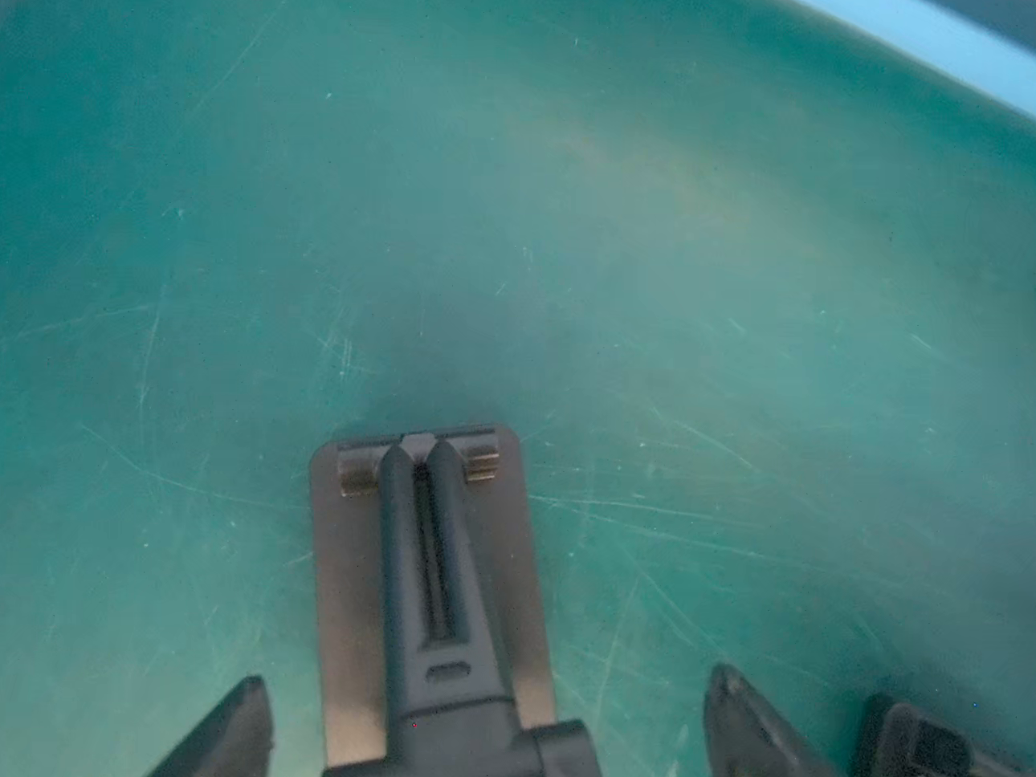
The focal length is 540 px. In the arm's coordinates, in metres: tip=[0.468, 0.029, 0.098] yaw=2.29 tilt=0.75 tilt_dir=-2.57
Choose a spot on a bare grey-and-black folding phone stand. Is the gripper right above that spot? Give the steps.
Bare grey-and-black folding phone stand: at (431, 563)
Spot straight below the gripper: (468, 682)
Offset right in the picture: about -0.006 m
Offset up in the picture: about 0.019 m
Picture right, in the arm's axes = (cos(yaw), sin(yaw)) = (cos(2.29), sin(2.29)) = (-0.659, 0.752)
Picture up, in the arm's axes = (-sin(yaw), cos(yaw)) = (-0.752, -0.659)
Move = offset right * picture right + offset up * picture up = -0.006 * (-0.659, 0.752) + 0.019 * (-0.752, -0.659) = (-0.010, -0.017) m
Goal = tip + move = (0.468, 0.029) + (-0.010, -0.017) = (0.458, 0.012) m
Length of the move = sqrt((-0.010)^2 + (-0.017)^2) = 0.01972 m
Lined up (within 0.02 m)? 0.01972 < 0.02, so yes
